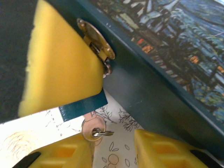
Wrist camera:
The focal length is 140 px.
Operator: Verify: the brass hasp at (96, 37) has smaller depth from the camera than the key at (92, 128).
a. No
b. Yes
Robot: b. Yes
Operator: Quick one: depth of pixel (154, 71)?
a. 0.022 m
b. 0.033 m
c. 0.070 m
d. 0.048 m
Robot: d. 0.048 m
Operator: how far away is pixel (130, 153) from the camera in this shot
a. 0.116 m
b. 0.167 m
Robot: a. 0.116 m
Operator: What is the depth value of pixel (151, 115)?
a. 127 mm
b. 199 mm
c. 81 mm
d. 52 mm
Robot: c. 81 mm
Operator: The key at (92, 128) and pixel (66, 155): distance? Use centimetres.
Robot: 1.9 cm
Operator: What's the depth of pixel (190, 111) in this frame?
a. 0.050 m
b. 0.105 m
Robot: a. 0.050 m
